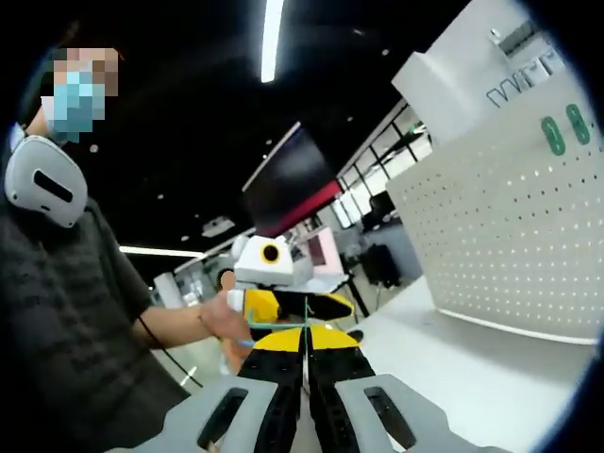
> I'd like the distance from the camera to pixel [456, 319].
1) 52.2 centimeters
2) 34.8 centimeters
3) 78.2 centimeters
2) 34.8 centimeters
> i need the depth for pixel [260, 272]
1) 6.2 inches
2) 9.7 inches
2) 9.7 inches
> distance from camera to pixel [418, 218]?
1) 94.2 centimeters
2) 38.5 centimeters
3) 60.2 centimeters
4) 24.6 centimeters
2) 38.5 centimeters
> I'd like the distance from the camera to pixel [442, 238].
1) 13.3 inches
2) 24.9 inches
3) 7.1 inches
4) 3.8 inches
1) 13.3 inches
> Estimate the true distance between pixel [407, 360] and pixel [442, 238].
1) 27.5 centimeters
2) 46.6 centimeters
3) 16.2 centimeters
1) 27.5 centimeters
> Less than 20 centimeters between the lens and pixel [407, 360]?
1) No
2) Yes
1) No
